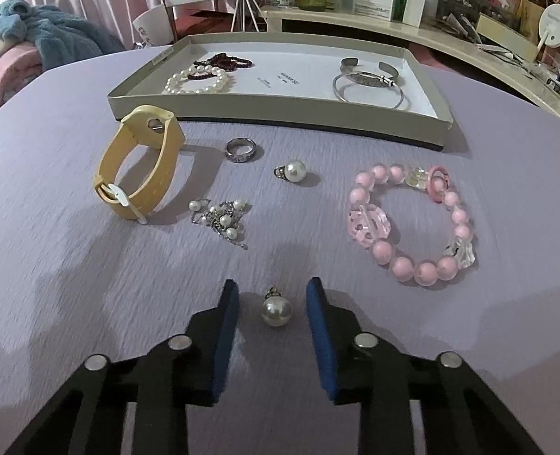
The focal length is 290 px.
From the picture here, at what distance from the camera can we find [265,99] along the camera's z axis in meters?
0.191

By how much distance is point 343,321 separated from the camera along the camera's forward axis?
0.298ft

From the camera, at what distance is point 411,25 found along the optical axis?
0.567 metres

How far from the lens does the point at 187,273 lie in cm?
13.6

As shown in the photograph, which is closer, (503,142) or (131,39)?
(503,142)

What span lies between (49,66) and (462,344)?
1.149 metres

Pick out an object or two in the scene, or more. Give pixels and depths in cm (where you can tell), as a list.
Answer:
- shallow tray (443, 119)
- lilac table (42, 286): 12.6 cm
- pearl earring (276, 312): 11.7 cm

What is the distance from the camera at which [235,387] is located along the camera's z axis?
0.340 feet

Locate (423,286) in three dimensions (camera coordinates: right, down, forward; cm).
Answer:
(7.2, 3.0, 13.0)

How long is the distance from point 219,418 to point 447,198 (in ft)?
0.562

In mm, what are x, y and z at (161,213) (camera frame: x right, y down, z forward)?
(-70, -8, 159)

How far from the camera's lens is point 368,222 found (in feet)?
0.482

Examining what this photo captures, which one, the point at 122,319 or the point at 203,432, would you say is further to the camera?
the point at 122,319

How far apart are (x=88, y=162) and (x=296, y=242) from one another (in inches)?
7.15

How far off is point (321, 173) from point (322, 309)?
10.3 centimetres

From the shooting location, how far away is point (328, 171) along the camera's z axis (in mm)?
179

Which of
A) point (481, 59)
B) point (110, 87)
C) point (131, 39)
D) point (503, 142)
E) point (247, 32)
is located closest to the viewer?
point (503, 142)

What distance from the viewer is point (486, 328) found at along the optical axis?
113 millimetres
